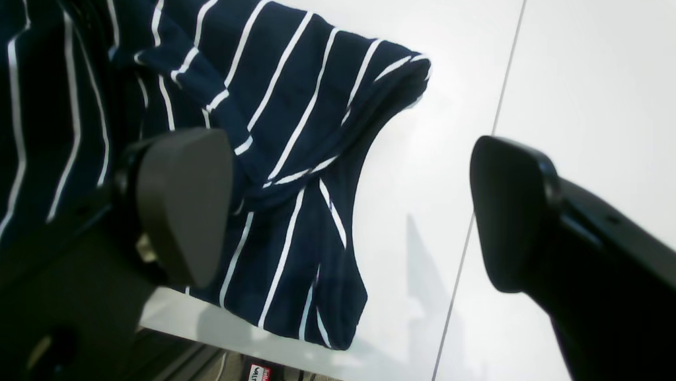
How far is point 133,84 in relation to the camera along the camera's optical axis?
8.96 inches

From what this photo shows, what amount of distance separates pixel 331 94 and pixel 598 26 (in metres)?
0.165

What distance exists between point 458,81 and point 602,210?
0.559 ft

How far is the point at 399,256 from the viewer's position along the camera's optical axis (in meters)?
0.222

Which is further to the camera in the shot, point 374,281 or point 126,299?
point 374,281

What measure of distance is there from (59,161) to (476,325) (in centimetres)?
27.8

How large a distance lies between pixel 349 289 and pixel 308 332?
1.31 inches

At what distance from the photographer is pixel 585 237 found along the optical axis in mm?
62

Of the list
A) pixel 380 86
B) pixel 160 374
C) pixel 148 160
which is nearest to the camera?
pixel 148 160

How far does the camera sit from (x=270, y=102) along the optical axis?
0.218m

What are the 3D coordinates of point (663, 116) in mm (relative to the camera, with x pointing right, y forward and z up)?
(194, 209, 44)

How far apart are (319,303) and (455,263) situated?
0.281 feet

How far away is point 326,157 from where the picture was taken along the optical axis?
8.21 inches

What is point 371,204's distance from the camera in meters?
0.223

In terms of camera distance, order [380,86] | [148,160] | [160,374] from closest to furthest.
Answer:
[148,160] < [380,86] < [160,374]

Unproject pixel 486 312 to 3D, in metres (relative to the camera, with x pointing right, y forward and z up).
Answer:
(0.091, 0.218, -0.074)

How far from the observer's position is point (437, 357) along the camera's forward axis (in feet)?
0.724

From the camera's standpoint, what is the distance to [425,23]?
8.63 inches

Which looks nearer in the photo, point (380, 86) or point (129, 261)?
point (129, 261)

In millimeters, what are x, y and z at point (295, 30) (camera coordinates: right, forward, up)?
(-25, 213, 94)

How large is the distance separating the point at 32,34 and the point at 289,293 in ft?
0.728

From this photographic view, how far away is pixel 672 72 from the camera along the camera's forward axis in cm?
20.8
